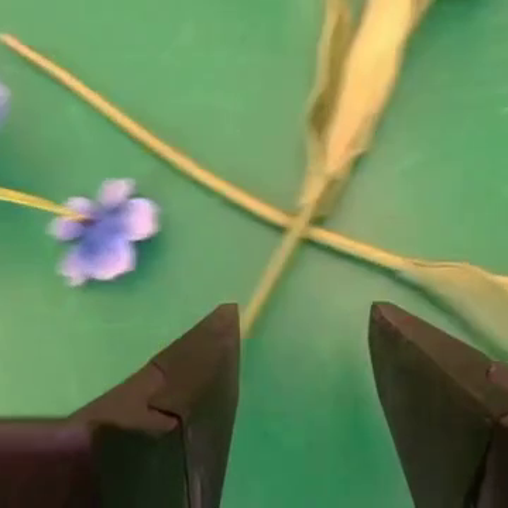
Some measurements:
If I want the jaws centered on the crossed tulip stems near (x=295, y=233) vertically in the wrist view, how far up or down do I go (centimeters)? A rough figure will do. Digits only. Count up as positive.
1
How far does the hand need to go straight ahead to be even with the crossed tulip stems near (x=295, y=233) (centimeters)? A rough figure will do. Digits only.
4
